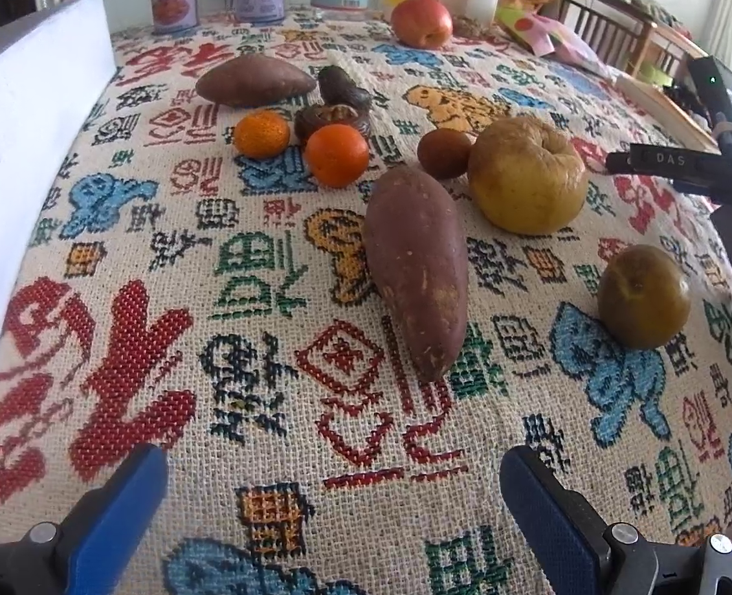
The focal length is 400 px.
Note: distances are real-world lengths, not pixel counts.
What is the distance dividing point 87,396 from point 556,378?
18.6 cm

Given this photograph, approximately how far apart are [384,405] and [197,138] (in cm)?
20.3

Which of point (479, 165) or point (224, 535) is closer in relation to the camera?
point (224, 535)

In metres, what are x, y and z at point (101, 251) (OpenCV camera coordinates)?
(-0.126, -0.025, 0.162)

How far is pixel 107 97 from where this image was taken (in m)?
0.269

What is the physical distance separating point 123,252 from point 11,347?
0.071 m

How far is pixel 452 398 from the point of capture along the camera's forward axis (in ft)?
0.457

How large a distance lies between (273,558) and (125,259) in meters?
0.142

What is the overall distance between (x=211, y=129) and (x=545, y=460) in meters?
0.263

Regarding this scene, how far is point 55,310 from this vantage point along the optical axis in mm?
139

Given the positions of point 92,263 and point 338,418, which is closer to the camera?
point 338,418

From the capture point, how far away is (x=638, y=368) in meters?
0.160

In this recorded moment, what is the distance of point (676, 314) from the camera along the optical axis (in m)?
0.140

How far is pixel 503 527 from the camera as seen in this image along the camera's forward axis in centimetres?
11.2

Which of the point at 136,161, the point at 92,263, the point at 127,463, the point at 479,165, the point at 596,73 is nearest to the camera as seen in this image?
the point at 127,463

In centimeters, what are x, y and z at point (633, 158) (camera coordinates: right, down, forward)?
(19.2, -10.2, 22.6)

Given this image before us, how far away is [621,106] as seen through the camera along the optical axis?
42.3cm

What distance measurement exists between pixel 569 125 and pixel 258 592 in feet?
1.303

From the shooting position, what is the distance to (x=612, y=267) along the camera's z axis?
0.161m

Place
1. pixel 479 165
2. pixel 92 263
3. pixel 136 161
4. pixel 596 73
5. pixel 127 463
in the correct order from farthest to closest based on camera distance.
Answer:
pixel 596 73, pixel 136 161, pixel 479 165, pixel 92 263, pixel 127 463

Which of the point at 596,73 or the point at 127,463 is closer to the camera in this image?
the point at 127,463

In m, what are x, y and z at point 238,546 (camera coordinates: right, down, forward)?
(-0.038, 0.075, 0.100)

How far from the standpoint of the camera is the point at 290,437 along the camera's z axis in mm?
124
